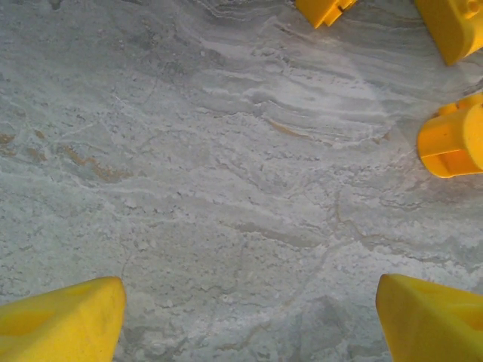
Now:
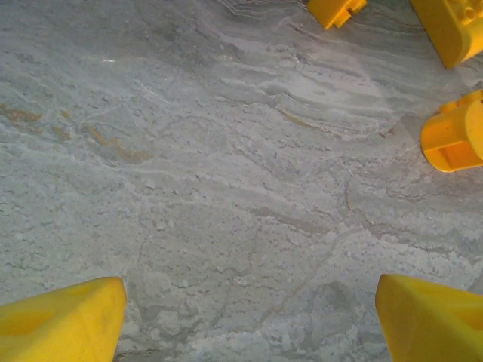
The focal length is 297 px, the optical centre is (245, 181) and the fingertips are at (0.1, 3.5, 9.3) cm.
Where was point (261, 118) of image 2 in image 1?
[246, 128]
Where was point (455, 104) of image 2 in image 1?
[455, 106]
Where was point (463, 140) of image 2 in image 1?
[461, 148]
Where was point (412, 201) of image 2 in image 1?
[407, 210]
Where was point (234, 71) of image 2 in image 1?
[216, 79]
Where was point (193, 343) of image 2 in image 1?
out of view
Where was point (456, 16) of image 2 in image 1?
[457, 9]
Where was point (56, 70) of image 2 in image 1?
[27, 87]
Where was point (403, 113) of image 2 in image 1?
[399, 116]
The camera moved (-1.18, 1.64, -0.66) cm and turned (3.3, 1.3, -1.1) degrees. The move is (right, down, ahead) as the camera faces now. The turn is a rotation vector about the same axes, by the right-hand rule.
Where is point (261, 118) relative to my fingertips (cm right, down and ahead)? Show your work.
Same point in image 1: (246, 128)
Lens distortion: small
Without the rotation = (246, 128) rotated by (-3.3, -1.3, 1.1) degrees = (240, 145)
Disparity in y = 145 − 118 = 27 px
Pixels from centre = 145 − 181 = -36 px
Depth = (focal length × move down − pixels from centre × move ahead) ÷ disparity = (297 × 1.64 − (-36) × (-0.66)) ÷ 27 = (487.08 − 23.76) ÷ 27 = 463.32 ÷ 27 = 17.2 cm
Right of the camera = (x − centre x) × depth ÷ focal length = (261 − 245) × 17.2 ÷ 297 = 0.9 cm
Down from the camera = (y − centre y) × depth ÷ focal length = (118 − 181) × 17.2 ÷ 297 = -3.6 cm
From the fingertips = (right, down, depth) − fingertips = (0.9, -3.6, 17.2) − (0.1, 3.5, 9.3) = (0.8, -7.1, 7.9) cm
Would closing now pinch that exact spot? no
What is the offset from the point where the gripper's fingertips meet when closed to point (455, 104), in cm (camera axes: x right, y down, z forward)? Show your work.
Same point in image 1: (455, 106)
Lens distortion: small
Without the rotation = (455, 106) rotated by (-3.3, -1.3, 1.1) degrees = (444, 129)
Disparity in y = 129 − 104 = 25 px
Pixels from centre = 129 − 181 = -52 px
Depth = (focal length × move down − pixels from centre × move ahead) ÷ disparity = (297 × 1.64 − (-52) × (-0.66)) ÷ 25 = (487.08 − 34.32) ÷ 25 = 452.76 ÷ 25 = 18.1 cm
Right of the camera ≈ 13.0 cm
Down from the camera ≈ -4.8 cm
From the fingertips = (right, down, depth) − fingertips = (13.0, -4.8, 18.1) − (0.1, 3.5, 9.3) = (12.9, -8.3, 8.8) cm
Would closing now pinch that exact spot? no
